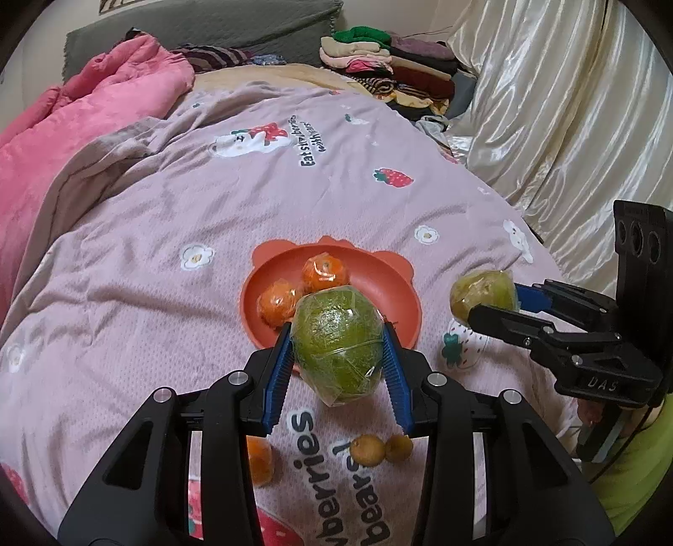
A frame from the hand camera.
camera range to the bedspread at 126,294:
6.9 inches
the surface at 300,171 distance to camera:
14.3 inches
the wrapped green fruit at 339,345 distance to camera:
3.8 inches
camera distance difference the surface at 367,73 vs the surface at 330,308:
44.3 inches
depth separation the surface at 216,350 to the surface at 356,106:
19.7 inches
